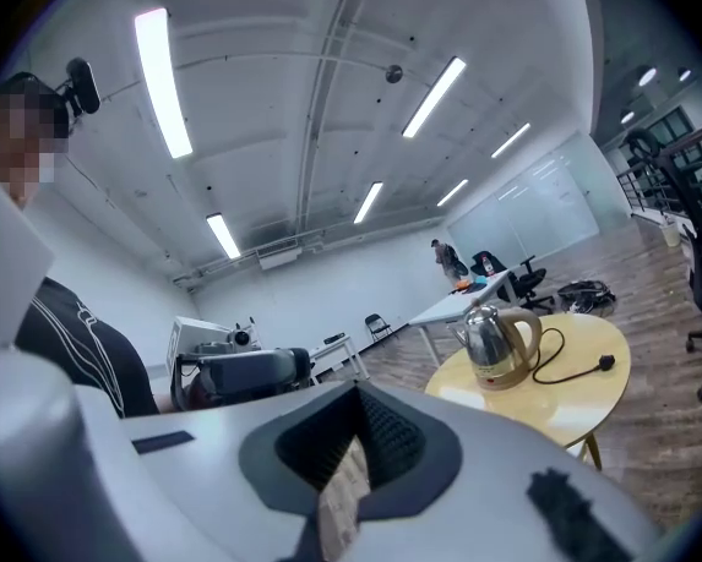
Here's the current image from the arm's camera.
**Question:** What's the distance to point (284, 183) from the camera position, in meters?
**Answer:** 2.911 meters

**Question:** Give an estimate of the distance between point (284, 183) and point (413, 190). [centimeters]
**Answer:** 420.5 centimeters

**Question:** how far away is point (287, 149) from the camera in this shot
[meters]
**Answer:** 2.327 meters

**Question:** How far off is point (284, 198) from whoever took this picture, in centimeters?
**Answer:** 325.9 centimeters

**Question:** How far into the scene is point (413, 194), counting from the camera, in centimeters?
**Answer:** 570.6 centimeters

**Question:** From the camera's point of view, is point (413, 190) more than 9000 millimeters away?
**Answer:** no

